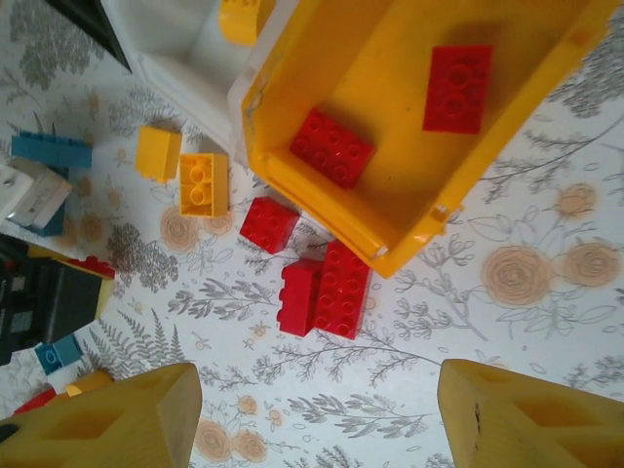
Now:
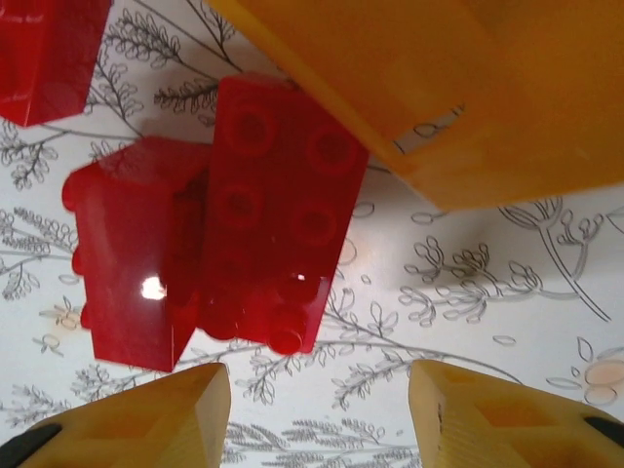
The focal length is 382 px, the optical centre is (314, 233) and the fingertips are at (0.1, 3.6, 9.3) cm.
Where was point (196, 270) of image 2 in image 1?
[315, 301]
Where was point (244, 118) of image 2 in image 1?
[333, 253]
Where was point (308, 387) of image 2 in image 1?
[357, 373]
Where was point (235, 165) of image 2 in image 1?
[330, 267]
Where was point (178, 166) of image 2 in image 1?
[313, 267]
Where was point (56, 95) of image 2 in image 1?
[279, 245]
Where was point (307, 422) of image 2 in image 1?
[357, 396]
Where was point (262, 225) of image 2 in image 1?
[337, 286]
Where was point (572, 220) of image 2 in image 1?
[457, 292]
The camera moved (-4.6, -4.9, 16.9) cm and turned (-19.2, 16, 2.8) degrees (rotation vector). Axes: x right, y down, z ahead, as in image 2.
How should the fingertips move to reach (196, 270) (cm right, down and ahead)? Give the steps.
In image 1: (315, 301)
Lens distortion: small
With the camera's turn undone = (315, 301) rotated by (19.2, -16, -2.8) degrees = (205, 174)
Shift in y = 174 - 270 = -96 px
Pixels from centre = 174 - 233 = -59 px
Depth = (focal length × move down - pixels from centre × move ahead) / shift = (382 × (-4.9) - (-59) × 16.9) / (-96) = (-1871.8 - (-997.1)) / (-96) = -874.7 / (-96) = 9.1 cm
Right of the camera = (x - centre x) × depth / focal length = (196 - 314) × 9.1 / 382 = -2.8 cm
Down from the camera = (y - centre y) × depth / focal length = (270 - 233) × 9.1 / 382 = 0.9 cm
From the fingertips = (right, down, depth) - fingertips = (-2.8, 0.9, 9.1) - (0.1, 3.6, 9.3) = (-2.9, -2.7, -0.2) cm
Between the fingers? no
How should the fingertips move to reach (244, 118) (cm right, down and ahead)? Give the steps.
In image 1: (333, 253)
Lens distortion: small
With the camera's turn undone = (333, 253) rotated by (19.2, -16, -2.8) degrees = (220, 122)
Shift in x = 220 - 244 = -24 px
Pixels from centre = 220 - 314 = -94 px
Depth = (focal length × move right - pixels from centre × move ahead) / shift = (382 × (-4.6) - (-94) × 16.9) / (-24) = (-1757.2 - (-1588.6)) / (-24) = -168.6 / (-24) = 7.0 cm
Right of the camera = (x - centre x) × depth / focal length = (244 - 314) × 7.0 / 382 = -1.3 cm
Down from the camera = (y - centre y) × depth / focal length = (118 - 233) × 7.0 / 382 = -2.1 cm
From the fingertips = (right, down, depth) - fingertips = (-1.3, -2.1, 7.0) - (0.1, 3.6, 9.3) = (-1.4, -5.7, -2.3) cm
Between the fingers? no
